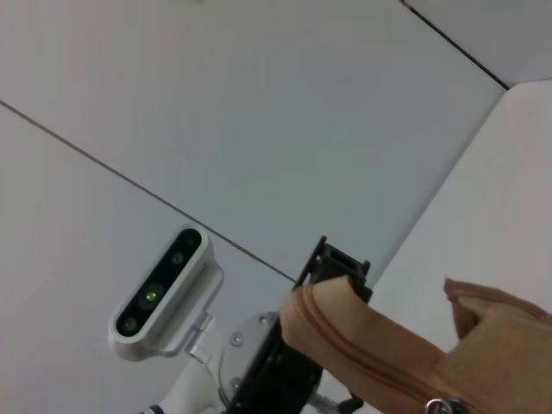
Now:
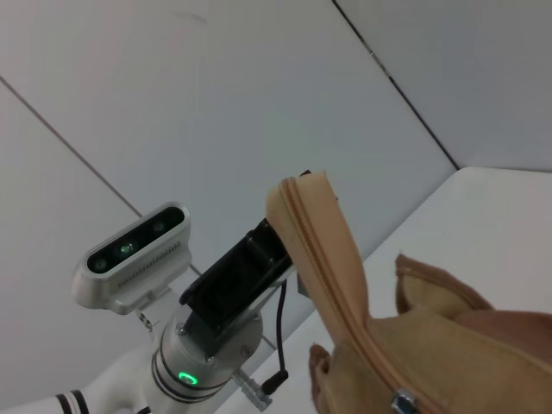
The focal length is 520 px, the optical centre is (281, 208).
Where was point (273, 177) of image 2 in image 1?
[311, 147]
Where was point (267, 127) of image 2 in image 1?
[293, 97]
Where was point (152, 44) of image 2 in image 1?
[156, 41]
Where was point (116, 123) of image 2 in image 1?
[141, 132]
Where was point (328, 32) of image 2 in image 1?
out of view
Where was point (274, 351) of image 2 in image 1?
hidden
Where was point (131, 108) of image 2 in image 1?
[152, 112]
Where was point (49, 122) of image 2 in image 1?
[77, 146]
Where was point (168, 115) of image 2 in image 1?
[190, 110]
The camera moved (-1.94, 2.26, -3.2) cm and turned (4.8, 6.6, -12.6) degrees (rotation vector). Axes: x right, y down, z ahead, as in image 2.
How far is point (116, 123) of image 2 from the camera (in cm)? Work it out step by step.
Same point in image 1: (141, 132)
Lens distortion: small
With the camera's turn undone = (141, 132) rotated by (-4.8, -6.6, 12.6) degrees = (93, 138)
Shift in x = 93 - 116 = -23 px
Pixels from centre = 93 - 281 = -188 px
Depth = (focal length * move right - pixels from centre * move ahead) / shift = (520 * (-1.94) - (-188) * (-3.2)) / (-23) = (-1008.8 - 601.6) / (-23) = -1610.4 / (-23) = 70.0 cm
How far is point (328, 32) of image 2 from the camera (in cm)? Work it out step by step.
Same point in image 1: out of view, so can't triangulate
Depth ≈ 76.0 cm
